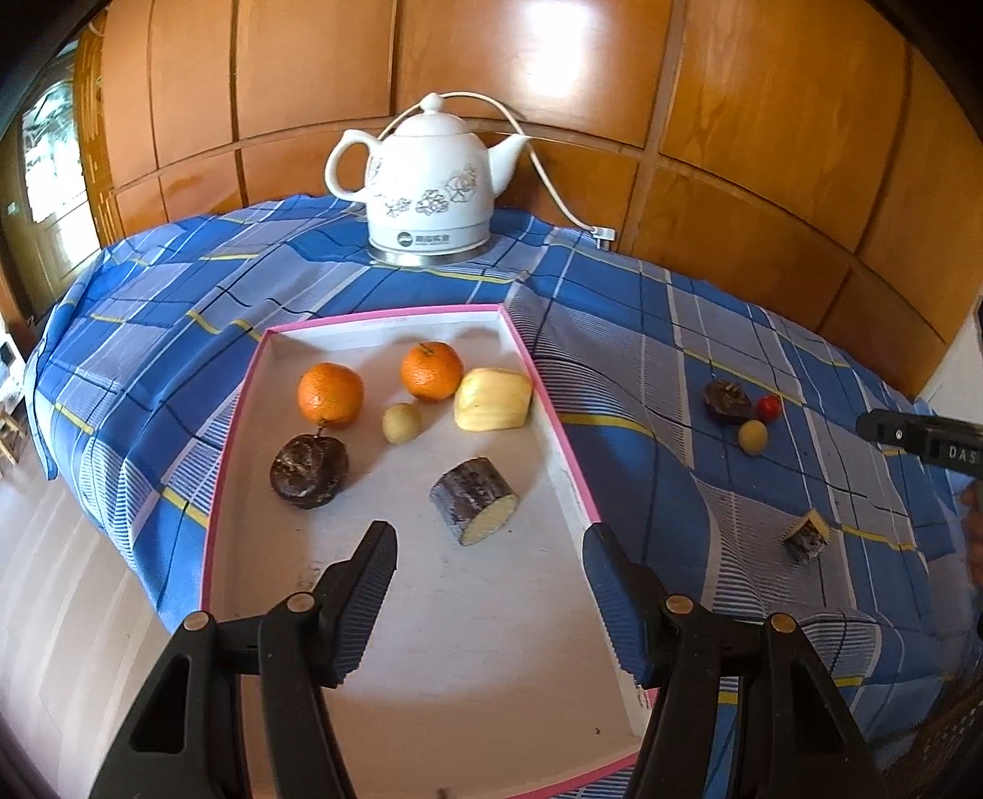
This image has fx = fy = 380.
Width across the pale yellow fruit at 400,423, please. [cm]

2.3 cm

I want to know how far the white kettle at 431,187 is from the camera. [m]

0.324 m

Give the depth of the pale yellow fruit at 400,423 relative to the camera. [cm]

21.2 cm

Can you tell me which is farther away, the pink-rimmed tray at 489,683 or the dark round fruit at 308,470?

The dark round fruit

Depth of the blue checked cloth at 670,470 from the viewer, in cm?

21.1 cm

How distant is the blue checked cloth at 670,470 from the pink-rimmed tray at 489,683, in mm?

158 mm

